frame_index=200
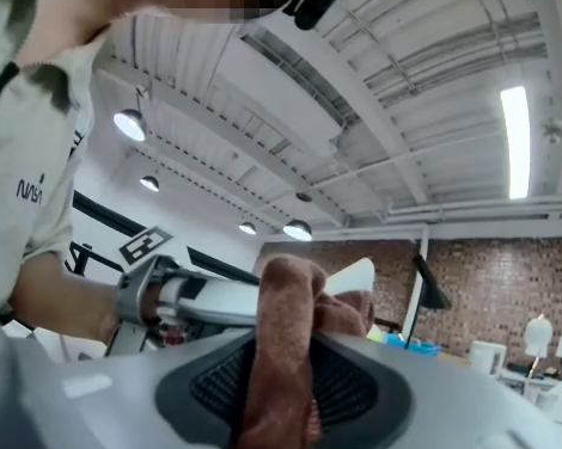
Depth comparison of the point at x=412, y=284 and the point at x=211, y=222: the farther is the point at x=211, y=222.
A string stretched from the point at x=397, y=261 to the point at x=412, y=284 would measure 0.50 metres.
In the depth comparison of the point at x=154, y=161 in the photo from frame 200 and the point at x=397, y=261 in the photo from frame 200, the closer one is the point at x=397, y=261 in the photo from frame 200.
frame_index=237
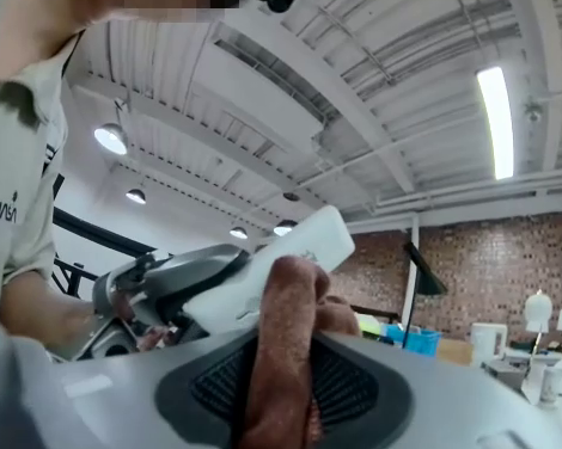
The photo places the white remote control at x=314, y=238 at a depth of 0.13 metres.
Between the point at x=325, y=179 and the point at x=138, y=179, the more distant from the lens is the point at x=138, y=179.
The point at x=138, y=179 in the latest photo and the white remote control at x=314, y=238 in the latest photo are 6.36 metres apart.
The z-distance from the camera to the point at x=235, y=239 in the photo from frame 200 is 5.98 metres.
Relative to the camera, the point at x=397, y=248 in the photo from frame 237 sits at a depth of 2.67 metres.
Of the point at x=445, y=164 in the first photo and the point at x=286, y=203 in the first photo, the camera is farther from the point at x=286, y=203 in the first photo.
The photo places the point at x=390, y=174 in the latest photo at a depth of 2.49 metres.
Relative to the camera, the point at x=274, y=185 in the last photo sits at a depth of 3.36 metres.
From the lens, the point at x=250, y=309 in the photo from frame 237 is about 0.11 metres away.
